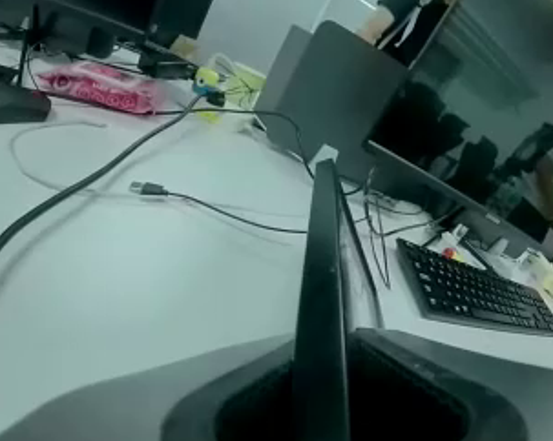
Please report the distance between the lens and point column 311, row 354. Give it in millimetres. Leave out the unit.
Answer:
95
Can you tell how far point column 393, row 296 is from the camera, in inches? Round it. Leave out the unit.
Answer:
11
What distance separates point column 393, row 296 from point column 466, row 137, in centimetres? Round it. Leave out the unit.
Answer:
26
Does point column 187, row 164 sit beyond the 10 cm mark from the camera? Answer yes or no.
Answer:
yes
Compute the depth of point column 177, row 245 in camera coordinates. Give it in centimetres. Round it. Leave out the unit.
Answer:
23
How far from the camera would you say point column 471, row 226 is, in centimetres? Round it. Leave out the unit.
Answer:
56
